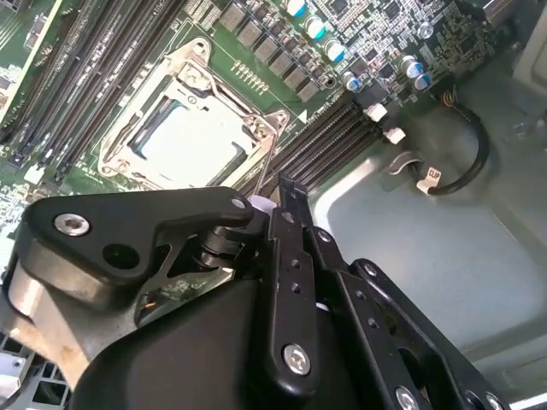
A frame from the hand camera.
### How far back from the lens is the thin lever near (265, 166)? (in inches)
8 inches.

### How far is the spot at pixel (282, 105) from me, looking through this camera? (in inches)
7 inches.

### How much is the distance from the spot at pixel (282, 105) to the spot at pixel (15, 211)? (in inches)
7 inches.

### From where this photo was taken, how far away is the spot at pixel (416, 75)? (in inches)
7 inches.

